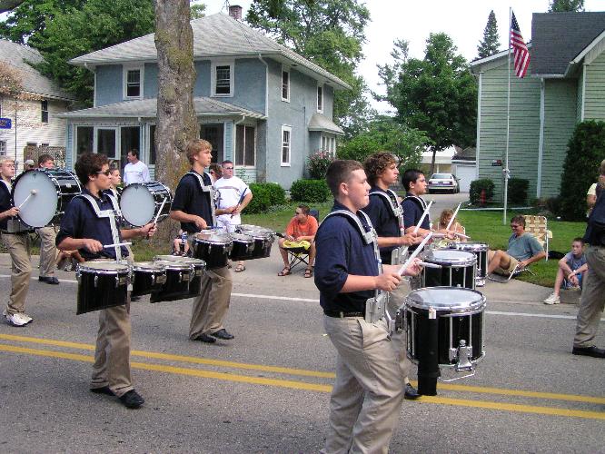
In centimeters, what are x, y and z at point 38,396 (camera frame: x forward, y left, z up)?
(600, 224, -144)

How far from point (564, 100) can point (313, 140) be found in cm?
1300

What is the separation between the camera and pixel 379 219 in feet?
19.0

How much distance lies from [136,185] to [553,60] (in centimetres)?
2270

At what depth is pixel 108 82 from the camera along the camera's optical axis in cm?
3319

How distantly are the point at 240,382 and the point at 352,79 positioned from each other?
1897 inches

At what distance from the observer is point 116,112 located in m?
30.6

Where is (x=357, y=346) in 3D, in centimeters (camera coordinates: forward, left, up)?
(398, -31, -67)

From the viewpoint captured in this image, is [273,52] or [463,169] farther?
[463,169]

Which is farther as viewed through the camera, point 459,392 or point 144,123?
point 144,123

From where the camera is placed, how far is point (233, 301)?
34.1ft

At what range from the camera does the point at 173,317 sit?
9164 mm

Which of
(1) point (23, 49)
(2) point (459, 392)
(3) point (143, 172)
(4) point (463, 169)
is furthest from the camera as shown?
(4) point (463, 169)

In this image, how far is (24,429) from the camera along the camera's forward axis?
17.1 feet

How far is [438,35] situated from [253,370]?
2354 inches

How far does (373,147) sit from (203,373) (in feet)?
99.1

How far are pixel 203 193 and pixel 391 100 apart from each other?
62157 mm

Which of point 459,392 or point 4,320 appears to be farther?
point 4,320

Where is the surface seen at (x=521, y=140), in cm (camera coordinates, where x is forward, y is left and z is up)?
(2953, -919, 363)

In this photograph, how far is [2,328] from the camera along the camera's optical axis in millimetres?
8352

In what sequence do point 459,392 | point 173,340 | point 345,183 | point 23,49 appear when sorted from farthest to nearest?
point 23,49 → point 173,340 → point 459,392 → point 345,183

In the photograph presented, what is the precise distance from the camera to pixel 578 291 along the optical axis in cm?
1055

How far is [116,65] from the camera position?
108ft
